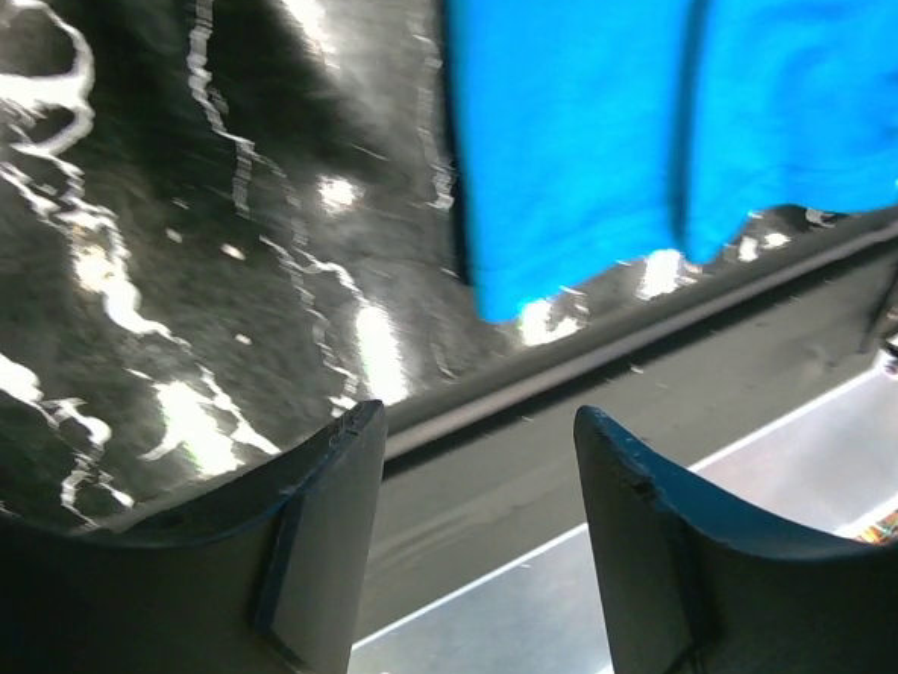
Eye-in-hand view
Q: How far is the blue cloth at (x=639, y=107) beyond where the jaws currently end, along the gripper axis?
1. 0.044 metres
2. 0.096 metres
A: 2. 0.096 metres
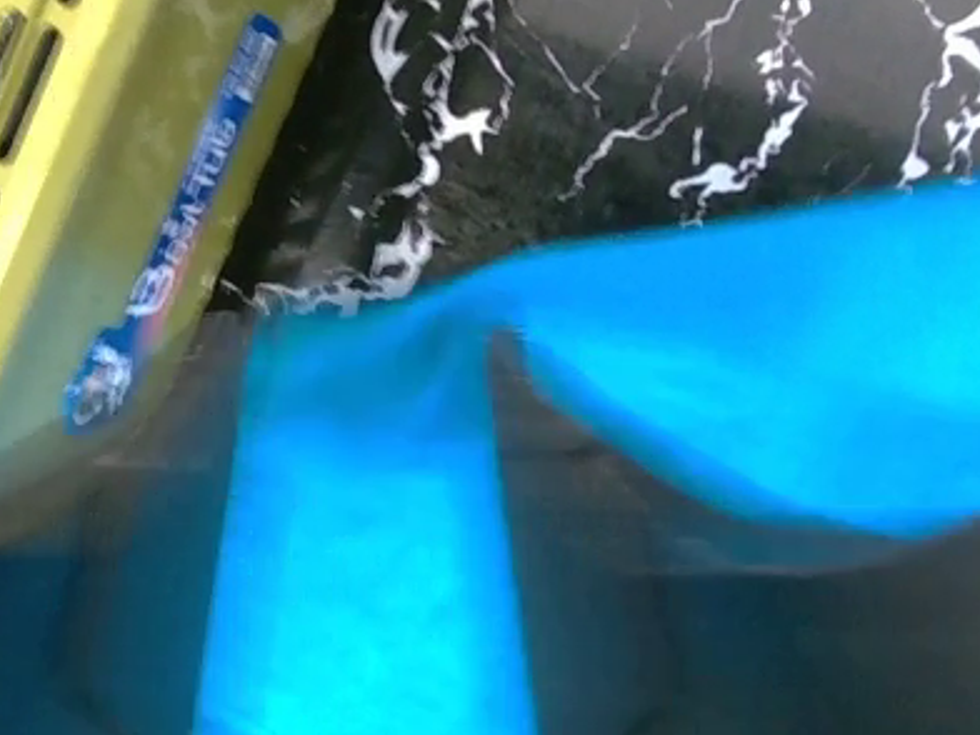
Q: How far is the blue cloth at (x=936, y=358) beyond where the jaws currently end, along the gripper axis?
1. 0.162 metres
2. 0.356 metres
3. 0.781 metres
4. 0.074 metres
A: 4. 0.074 metres
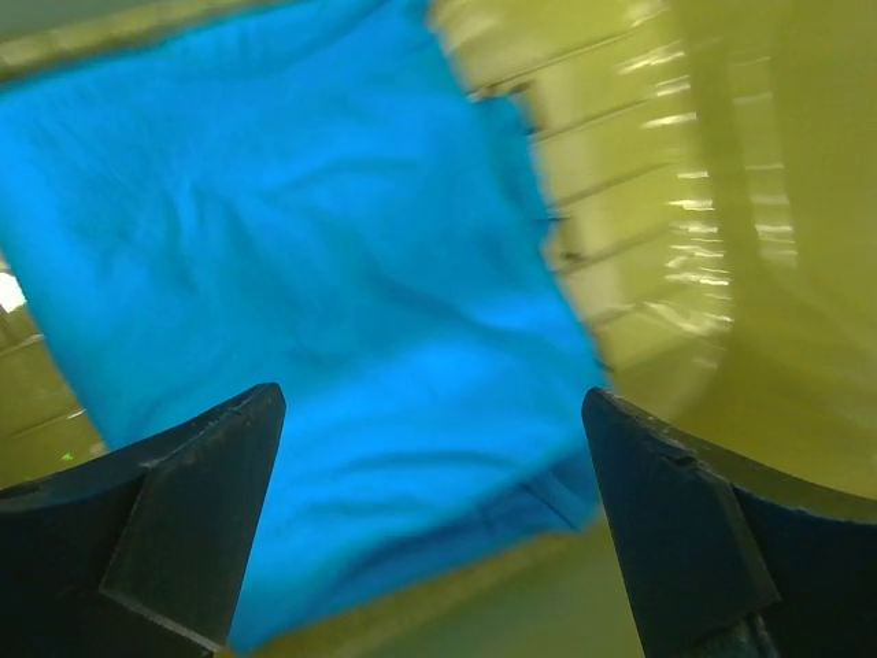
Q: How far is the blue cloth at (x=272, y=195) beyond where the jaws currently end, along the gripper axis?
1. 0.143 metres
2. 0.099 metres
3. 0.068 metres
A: 2. 0.099 metres
